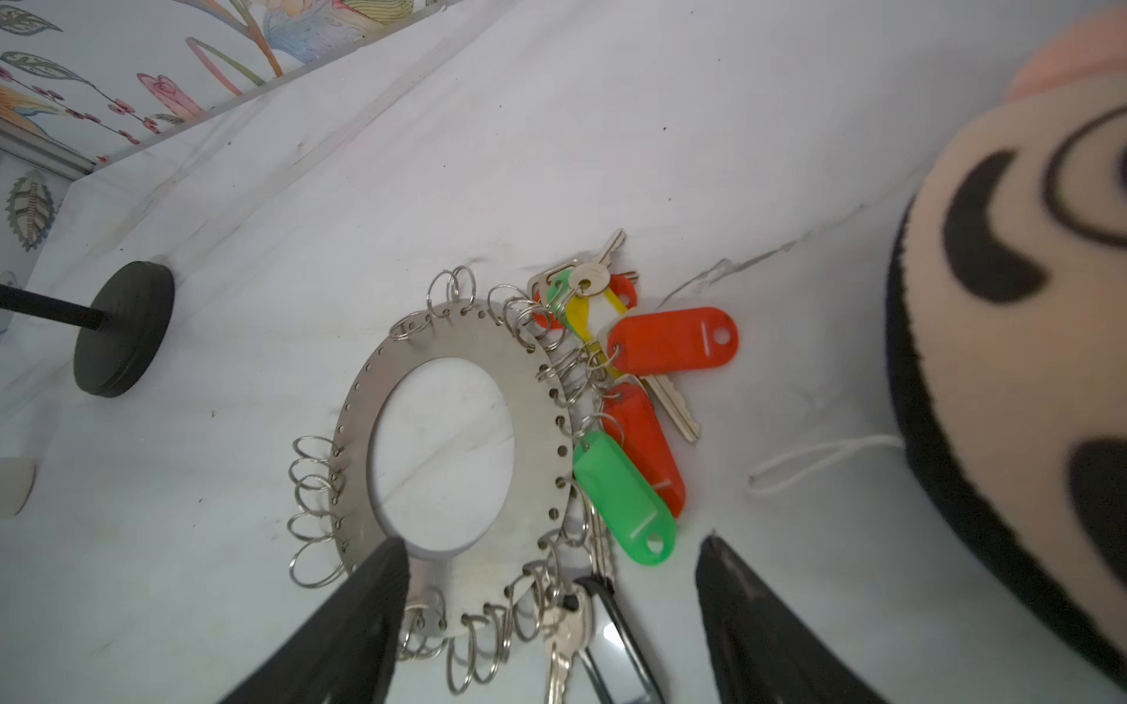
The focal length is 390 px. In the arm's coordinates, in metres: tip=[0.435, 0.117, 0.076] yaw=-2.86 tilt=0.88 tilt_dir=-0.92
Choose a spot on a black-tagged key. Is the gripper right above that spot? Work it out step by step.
Black-tagged key: pixel (564, 635)
Going straight down, the gripper lands at: (607, 530)
Offset right in the picture ≈ -0.020 m
Offset up in the picture ≈ -0.035 m
Picture right, in the arm's axes = (cos(yaw), sin(yaw)) = (cos(-2.86), sin(-2.86)) = (-0.961, -0.278)
Picture up, in the arm's axes = (-sin(yaw), cos(yaw)) = (0.278, -0.961)
Move = offset right × picture right + offset up × picture up = -0.020 × (-0.961, -0.278) + (-0.035) × (0.278, -0.961) = (0.009, 0.039) m
New position = tip + move = (0.435, 0.117) + (0.009, 0.039) = (0.444, 0.156) m
Length of the move = √(0.009² + 0.039²) = 0.040 m
Lined up (within 0.02 m)? 0.040 ≥ 0.02, so no
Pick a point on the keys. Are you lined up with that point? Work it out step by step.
Keys: pixel (670, 341)
Going straight down, the gripper lands at: (607, 530)
Offset right in the picture ≈ 0.029 m
Offset up in the picture ≈ 0.064 m
Picture right, in the arm's axes = (cos(yaw), sin(yaw)) = (cos(-2.86), sin(-2.86)) = (-0.961, -0.278)
Picture up, in the arm's axes = (-sin(yaw), cos(yaw)) = (0.278, -0.961)
Move = offset right × picture right + offset up × picture up = 0.029 × (-0.961, -0.278) + 0.064 × (0.278, -0.961) = (-0.010, -0.070) m
New position = tip + move = (0.435, 0.117) + (-0.010, -0.070) = (0.425, 0.047) m
Length of the move = √((-0.010)² + (-0.070)²) = 0.071 m
Lined up (within 0.02 m)? 0.071 ≥ 0.02, so no
